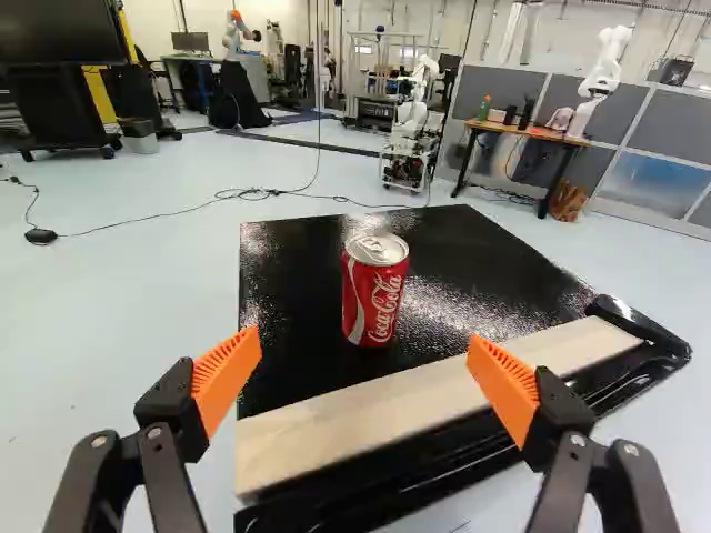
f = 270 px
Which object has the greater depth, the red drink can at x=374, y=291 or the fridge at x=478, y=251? The fridge.
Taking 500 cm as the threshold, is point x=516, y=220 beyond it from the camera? No.
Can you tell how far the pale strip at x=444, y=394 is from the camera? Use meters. Approximately 0.235 m.
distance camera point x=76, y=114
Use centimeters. Approximately 279.0 cm.
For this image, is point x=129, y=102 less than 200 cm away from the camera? No.
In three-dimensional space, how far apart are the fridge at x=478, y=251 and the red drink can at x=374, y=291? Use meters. Approximately 0.276 m.
